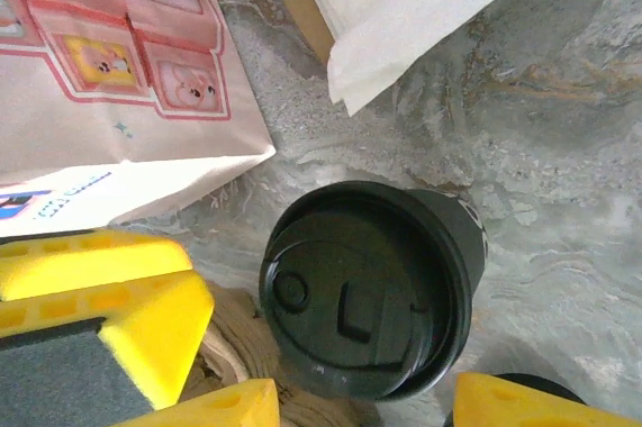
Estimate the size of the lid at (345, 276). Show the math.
Actual size: about 6.9 cm
Endpoints: (313, 212), (399, 385)
Size in pixels = sqrt((399 - 313)^2 + (385 - 212)^2) = 193 px
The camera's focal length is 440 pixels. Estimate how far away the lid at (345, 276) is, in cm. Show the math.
Depth = focal length * actual size / size in pixels = 440 * 6.9 / 193 = 15.7 cm
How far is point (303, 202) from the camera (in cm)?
17.3
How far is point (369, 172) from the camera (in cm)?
28.0
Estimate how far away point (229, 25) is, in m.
0.308
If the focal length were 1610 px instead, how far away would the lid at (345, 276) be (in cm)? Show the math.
Depth = focal length * actual size / size in pixels = 1610 * 6.9 / 193 = 57.6 cm
